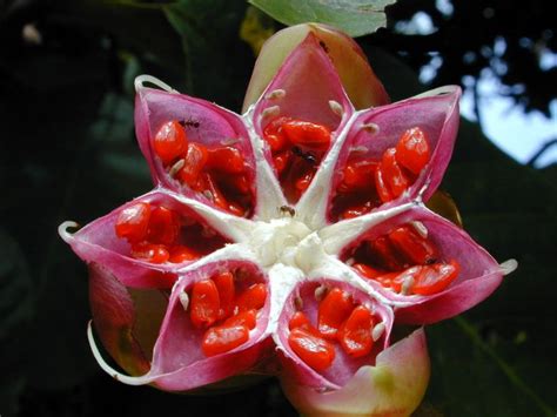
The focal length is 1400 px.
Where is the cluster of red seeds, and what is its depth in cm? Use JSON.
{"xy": [162, 234], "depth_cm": 16.2}
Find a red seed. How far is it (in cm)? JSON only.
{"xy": [357, 333], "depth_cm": 15.7}
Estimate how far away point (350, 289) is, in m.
0.161
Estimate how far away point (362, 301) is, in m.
0.160
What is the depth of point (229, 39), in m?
0.191
